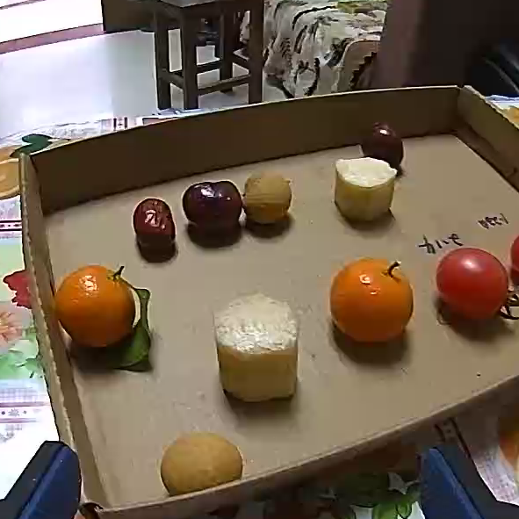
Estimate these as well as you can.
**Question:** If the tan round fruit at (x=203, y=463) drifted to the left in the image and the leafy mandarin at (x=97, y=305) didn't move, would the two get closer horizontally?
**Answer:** yes

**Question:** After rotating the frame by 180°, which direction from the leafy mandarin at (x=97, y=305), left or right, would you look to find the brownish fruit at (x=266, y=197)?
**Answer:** left

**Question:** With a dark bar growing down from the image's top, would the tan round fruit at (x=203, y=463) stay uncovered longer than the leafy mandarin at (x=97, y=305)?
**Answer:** yes

